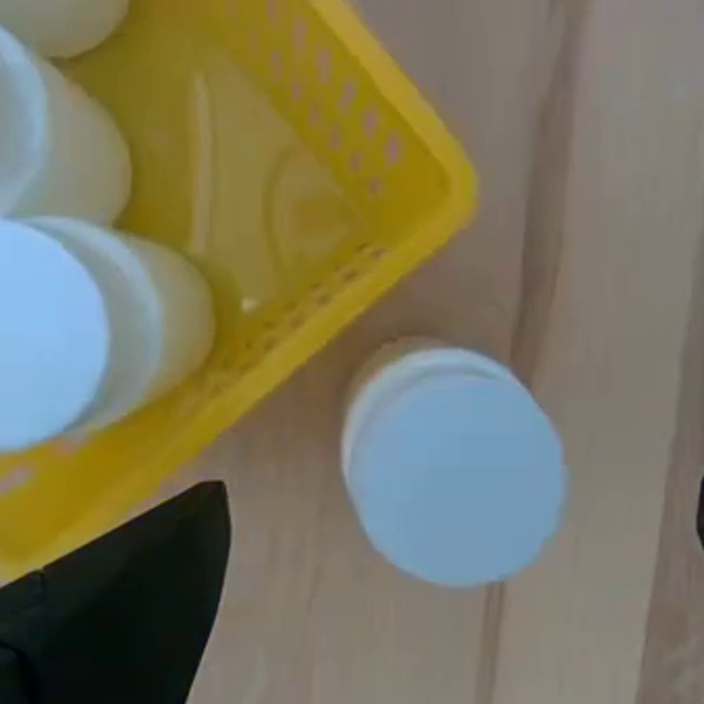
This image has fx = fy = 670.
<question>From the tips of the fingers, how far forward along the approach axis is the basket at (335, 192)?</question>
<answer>~89 millimeters.</answer>
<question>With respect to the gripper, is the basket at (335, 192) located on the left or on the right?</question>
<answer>Left.</answer>
